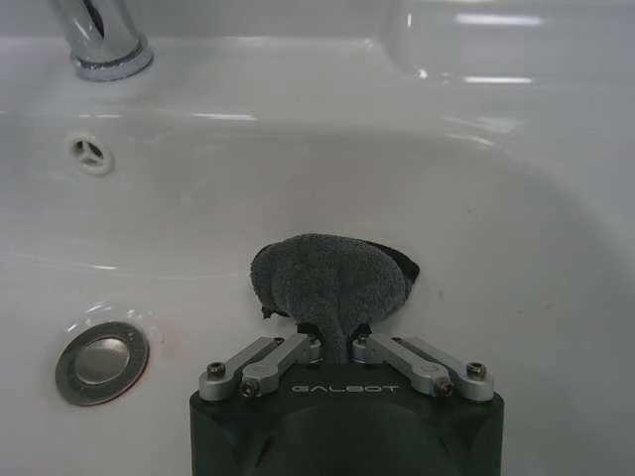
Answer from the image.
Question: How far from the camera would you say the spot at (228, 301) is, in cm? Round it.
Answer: 27 cm

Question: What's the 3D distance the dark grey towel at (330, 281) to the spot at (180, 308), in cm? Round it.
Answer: 14 cm

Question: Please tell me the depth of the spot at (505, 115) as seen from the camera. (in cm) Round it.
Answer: 20 cm

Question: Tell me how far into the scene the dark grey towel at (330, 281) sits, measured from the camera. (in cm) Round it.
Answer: 18 cm

